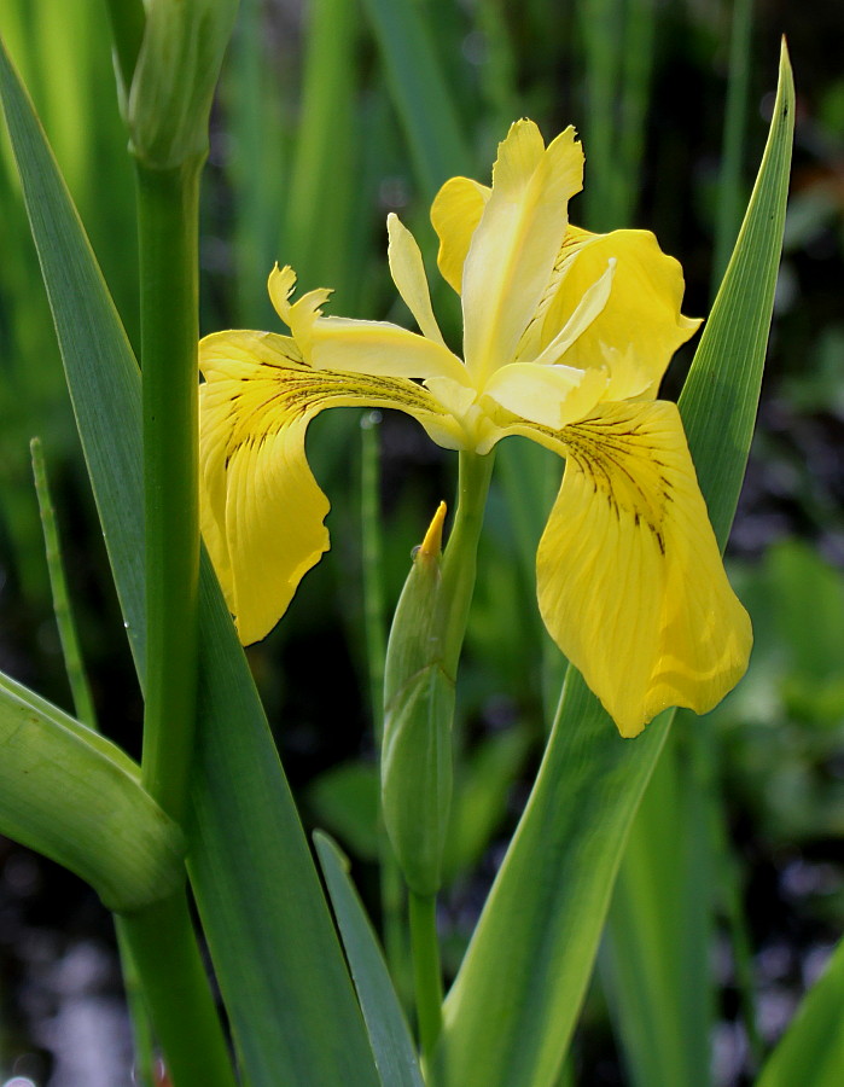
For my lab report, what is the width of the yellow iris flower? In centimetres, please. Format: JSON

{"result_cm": 8.6}

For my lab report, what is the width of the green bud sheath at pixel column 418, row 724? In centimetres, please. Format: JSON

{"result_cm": 1.0}

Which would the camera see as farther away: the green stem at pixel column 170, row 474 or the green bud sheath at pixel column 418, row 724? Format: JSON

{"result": "green bud sheath"}

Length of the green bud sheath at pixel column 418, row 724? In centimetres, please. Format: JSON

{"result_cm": 6.2}

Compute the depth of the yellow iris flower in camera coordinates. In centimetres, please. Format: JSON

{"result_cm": 25.6}

